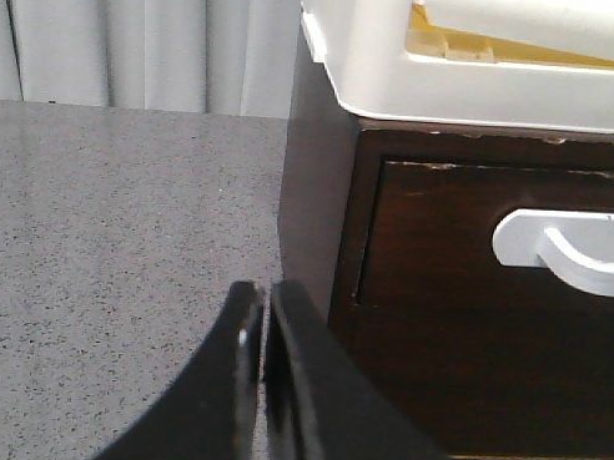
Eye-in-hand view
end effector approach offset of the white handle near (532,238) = 6.0 in
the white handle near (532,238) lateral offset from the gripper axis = 4.8 in right
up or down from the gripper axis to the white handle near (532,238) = down
